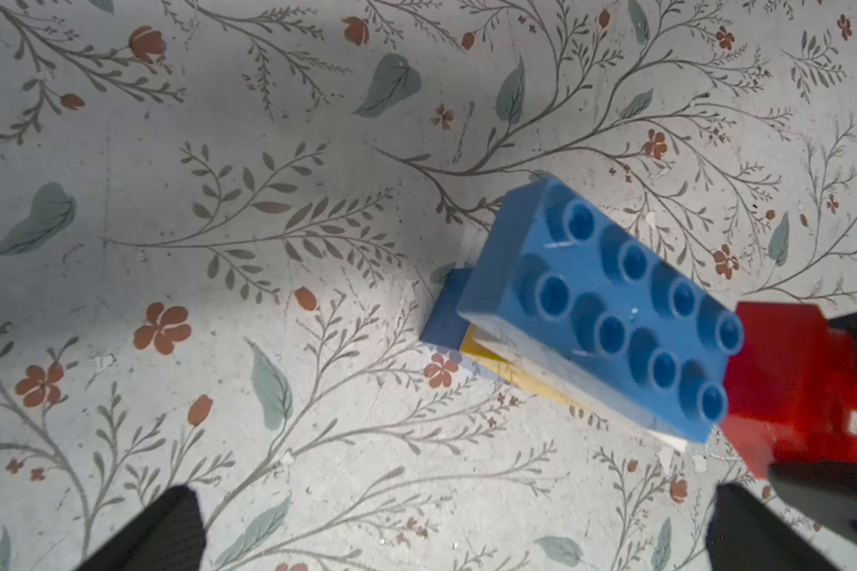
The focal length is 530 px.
Query: how much to nudge the hand left or right for the blue brick seen at (570,288)
Report lengths in mm. Tell me briefly.
Result: Just about 24 mm to the right.
Query: depth of the blue brick seen at (570,288)
Report lengths in mm. Tell me briefly.
Result: It's 107 mm away.
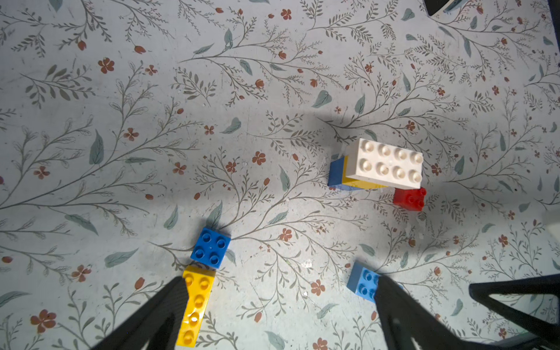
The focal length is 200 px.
Query: how much to nudge the hand left or right for the small blue square brick seen at (208,253)
Report lengths in mm. Tell me briefly.
Result: Just about 74 mm to the left.
Query: depth of the yellow block seen at (199,277)
Report lengths in mm. Tell me briefly.
Result: It's 202 mm away.
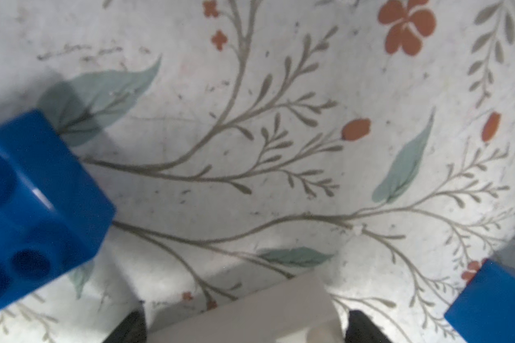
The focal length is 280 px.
Query: how much to nudge the hand left or right for the blue brick seen at (0,214)
Report lengths in mm. Tell me briefly.
Result: Just about 48 mm to the left.
Query: depth of the blue brick seen at (0,214)
Report lengths in mm. Tell me briefly.
Result: It's 55 mm away.
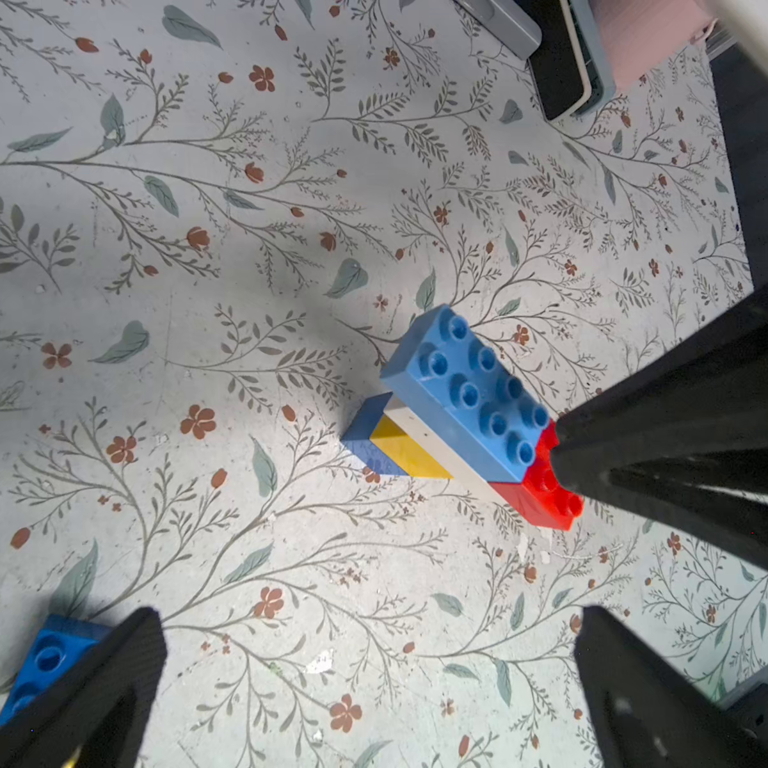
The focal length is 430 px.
Query: how much to nudge the hand left or right for the joined blue brick seen at (356,438)
Report lengths in mm. Tell me briefly.
Result: Just about 5 mm to the left.
Query: depth of the joined blue brick seen at (356,438)
Report lengths in mm. Tell me briefly.
Result: It's 240 mm away.
